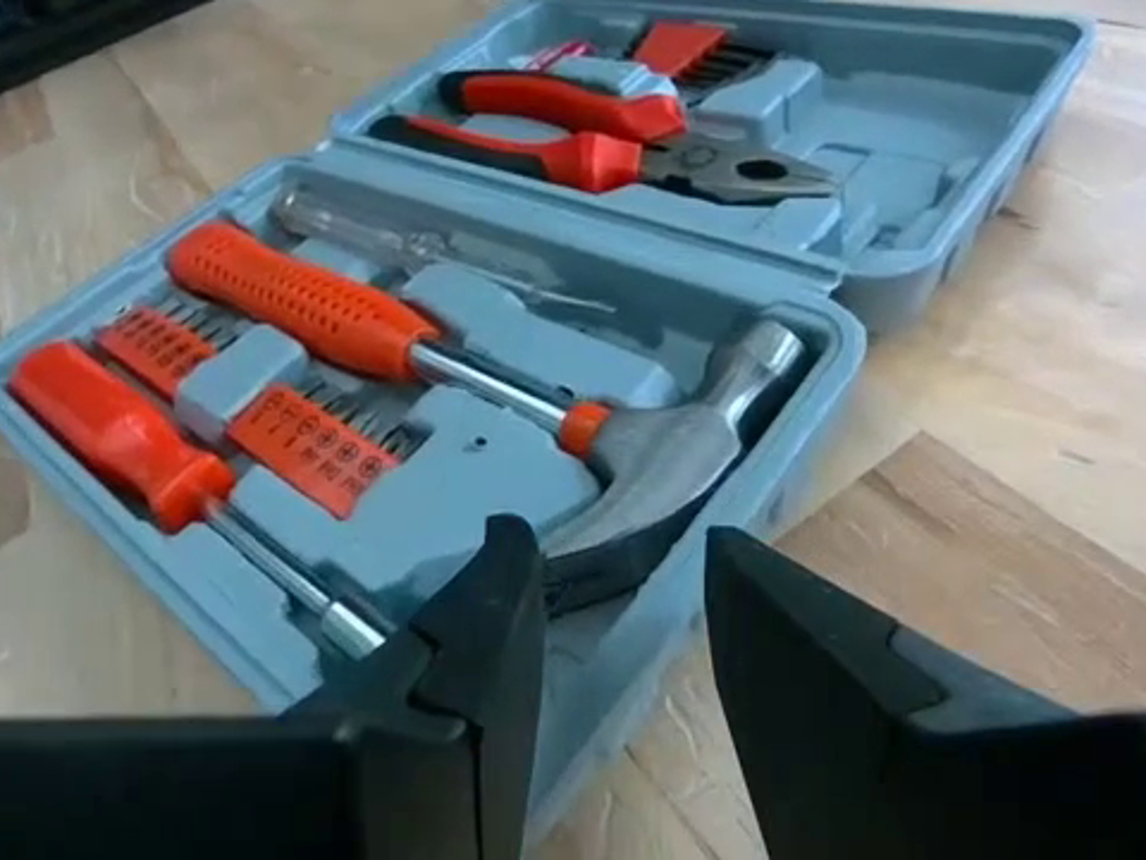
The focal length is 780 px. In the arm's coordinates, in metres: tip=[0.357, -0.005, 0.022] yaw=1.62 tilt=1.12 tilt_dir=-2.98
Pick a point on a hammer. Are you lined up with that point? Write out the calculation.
Hammer: at (631, 478)
Going straight down, the gripper lands at: (649, 607)
Error right in the picture ≈ -0.002 m
Error up in the picture ≈ 0.025 m
Picture right, in the arm's axes = (cos(yaw), sin(yaw)) = (cos(1.62), sin(1.62)) = (-0.049, 0.999)
Picture up, in the arm's axes = (-sin(yaw), cos(yaw)) = (-0.999, -0.049)
Move = error right × picture right + error up × picture up = -0.002 × (-0.049, 0.999) + 0.025 × (-0.999, -0.049) = (-0.025, -0.003) m
New position = tip + move = (0.357, -0.005) + (-0.025, -0.003) = (0.332, -0.008) m
Length of the move = √((-0.025)² + (-0.003)²) = 0.025 m
Lined up (within 0.02 m)? 0.025 ≥ 0.02, so no
